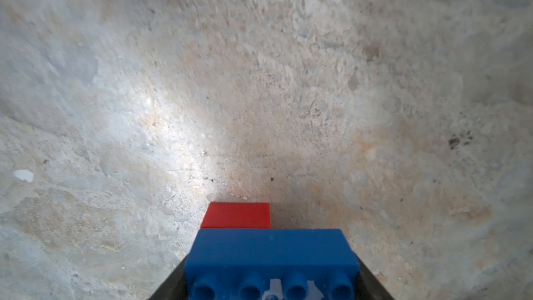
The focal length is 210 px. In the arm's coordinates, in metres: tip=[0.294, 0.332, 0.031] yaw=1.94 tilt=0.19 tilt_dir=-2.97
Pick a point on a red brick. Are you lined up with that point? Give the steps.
Red brick: at (237, 215)
Where the gripper would land: (268, 260)
Offset right in the picture ≈ -0.015 m
Offset up in the picture ≈ 0.014 m
Picture right, in the arm's axes = (cos(yaw), sin(yaw)) = (cos(1.94), sin(1.94)) = (-0.361, 0.933)
Picture up, in the arm's axes = (-sin(yaw), cos(yaw)) = (-0.933, -0.361)
Move = offset right × picture right + offset up × picture up = -0.015 × (-0.361, 0.933) + 0.014 × (-0.933, -0.361) = (-0.008, -0.019) m
Goal = tip + move = (0.294, 0.332) + (-0.008, -0.019) = (0.286, 0.313) m
Distance to move = √((-0.008)² + (-0.019)²) = 0.021 m
Lined up (within 0.02 m)? 0.021 ≥ 0.02, so no
